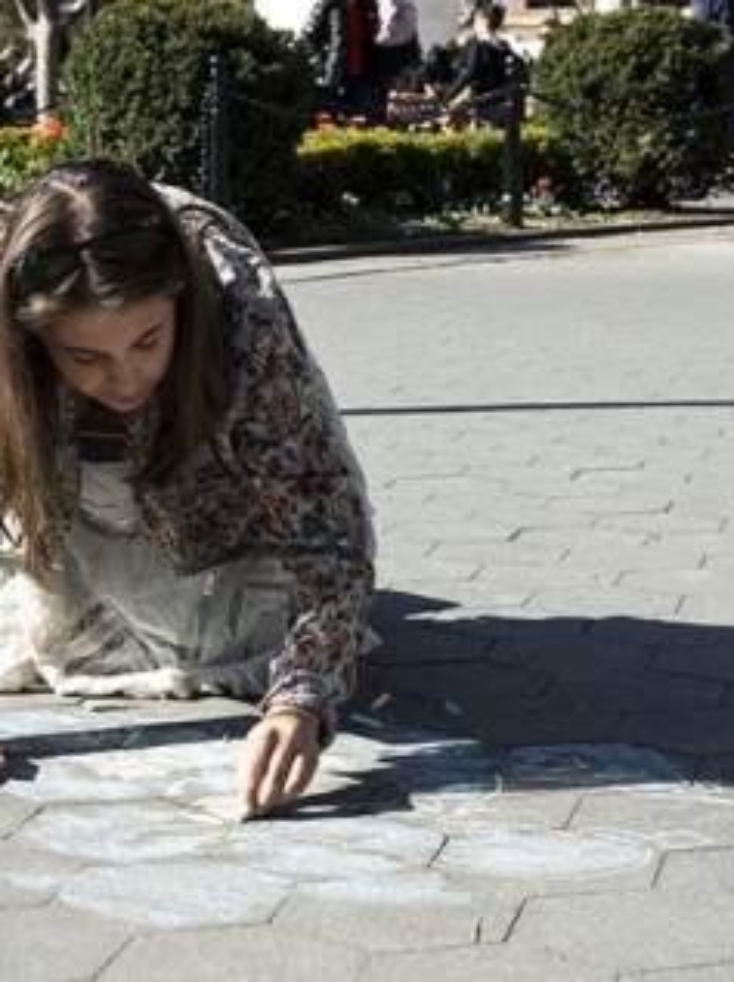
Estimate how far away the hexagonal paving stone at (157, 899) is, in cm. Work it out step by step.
Edges: (56, 894), (286, 894)
Actual size ≈ 32.4 cm
Size in the image = 286 − 56 = 230 px
Focal length ≈ 2080 px
Depth = focal length × actual size / size in the image = 2080 × 32.4 / 230 = 293.0 cm
